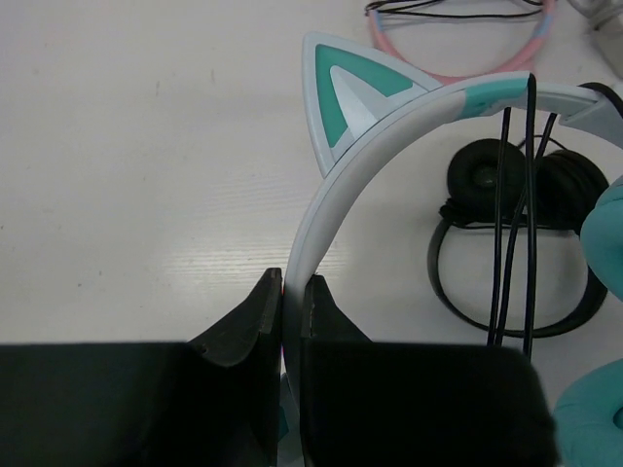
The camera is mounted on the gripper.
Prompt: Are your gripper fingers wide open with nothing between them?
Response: No, they are closed around a curved band.

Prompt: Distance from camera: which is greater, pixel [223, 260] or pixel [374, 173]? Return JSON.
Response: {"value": "pixel [223, 260]"}

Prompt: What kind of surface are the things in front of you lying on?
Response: A pale, smooth, slightly shiny surface.

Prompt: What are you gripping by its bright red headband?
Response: The headband is white, not red.

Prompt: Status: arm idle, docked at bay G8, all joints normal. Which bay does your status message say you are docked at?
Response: Bay G8.

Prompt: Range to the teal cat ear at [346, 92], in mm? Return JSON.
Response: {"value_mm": 134}

